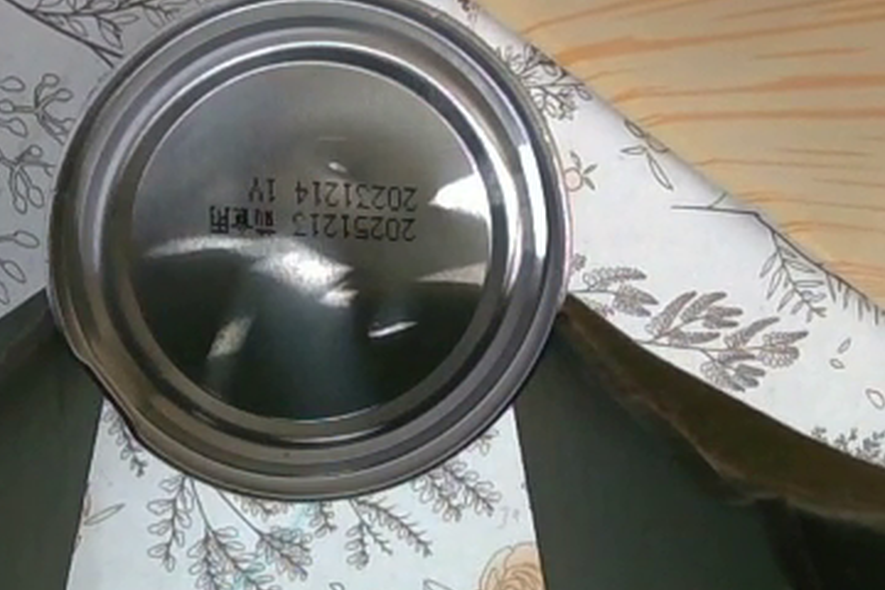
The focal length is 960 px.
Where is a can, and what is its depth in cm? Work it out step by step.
Pixel: (310, 251)
Edge pixels: (162, 35), (466, 446)
Span in the image = √((466 - 162)² + (446 - 35)²) = 511 px
True span ≈ 6.4 cm
Depth = focal length × true span / span in the image = 960 × 6.4 / 511 = 12.0 cm
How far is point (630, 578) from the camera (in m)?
0.089
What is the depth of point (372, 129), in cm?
11.6
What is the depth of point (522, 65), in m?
0.235
